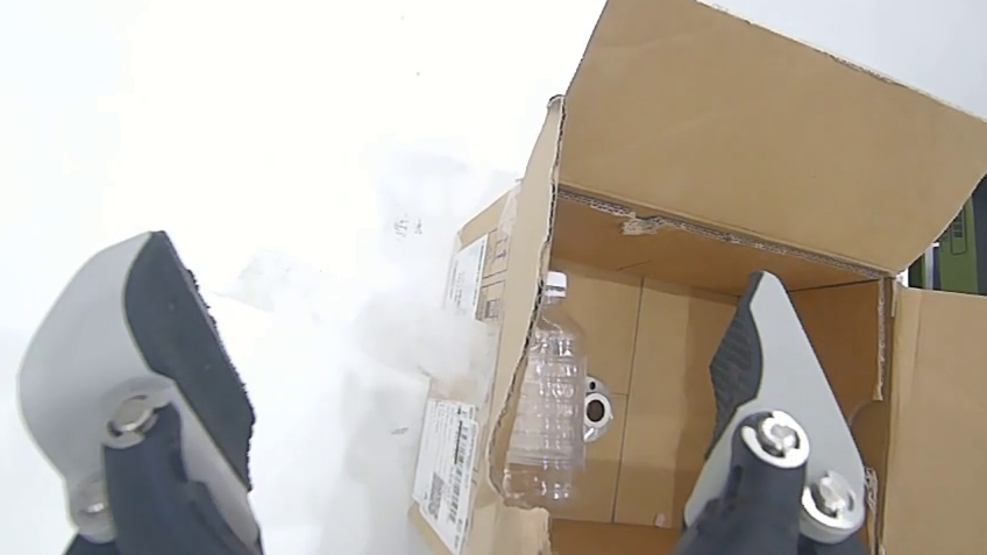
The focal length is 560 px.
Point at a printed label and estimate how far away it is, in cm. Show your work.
Pixel: (449, 429)
Opposite edges: (437, 536), (452, 402)
Apparent size = sqrt((452 - 437)^2 + (536 - 402)^2) = 135 px
Physical size: about 8.6 cm
Distance from the camera = focal length * physical size / apparent size = 560 * 8.6 / 135 = 35.7 cm
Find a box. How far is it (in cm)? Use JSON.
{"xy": [703, 153], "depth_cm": 33.2}
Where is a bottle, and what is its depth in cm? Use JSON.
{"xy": [548, 442], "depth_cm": 42.1}
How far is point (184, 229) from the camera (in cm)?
42.1
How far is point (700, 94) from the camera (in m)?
0.31
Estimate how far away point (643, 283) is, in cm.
52.0
